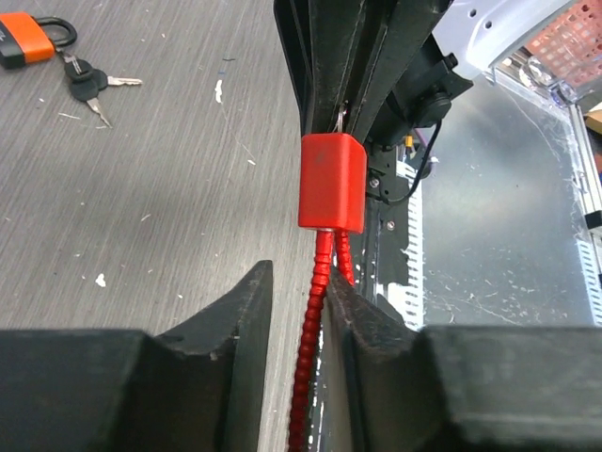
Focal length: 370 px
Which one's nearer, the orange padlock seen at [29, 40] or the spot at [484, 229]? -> The orange padlock seen at [29, 40]
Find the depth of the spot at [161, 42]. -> ~0.397 m
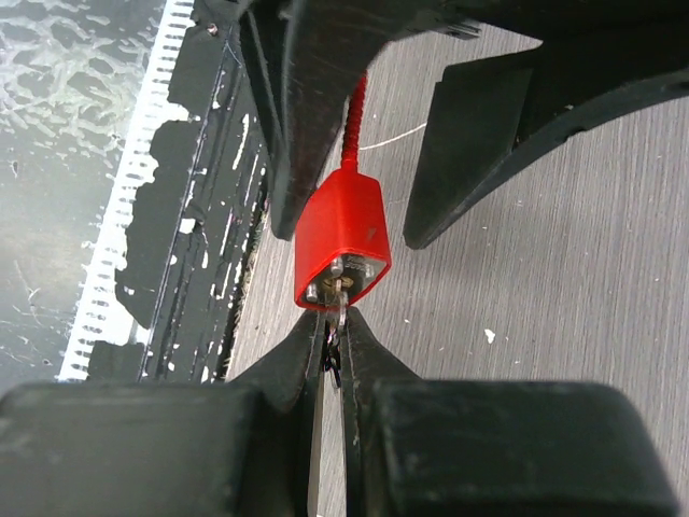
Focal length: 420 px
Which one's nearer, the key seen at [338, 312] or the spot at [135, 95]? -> The key seen at [338, 312]
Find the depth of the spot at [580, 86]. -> ~0.108 m
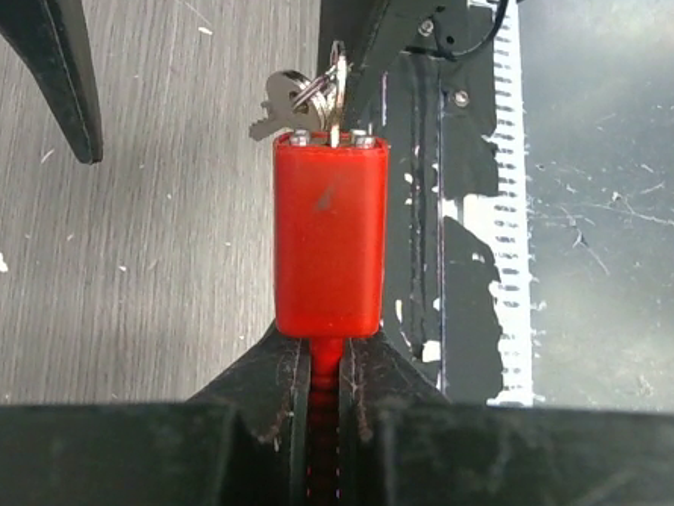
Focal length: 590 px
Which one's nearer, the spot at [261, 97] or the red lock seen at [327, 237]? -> The red lock seen at [327, 237]
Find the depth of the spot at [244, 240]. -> ~0.357 m
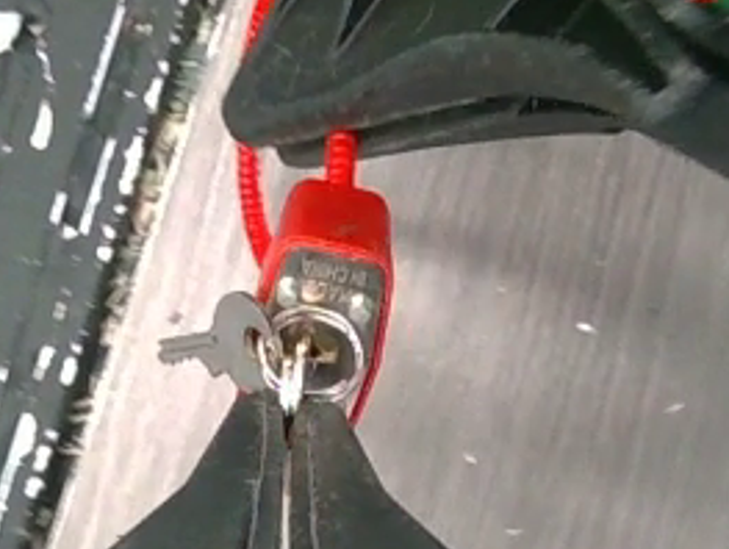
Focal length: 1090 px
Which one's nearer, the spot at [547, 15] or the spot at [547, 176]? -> The spot at [547, 15]
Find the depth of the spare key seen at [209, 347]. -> ~0.157 m
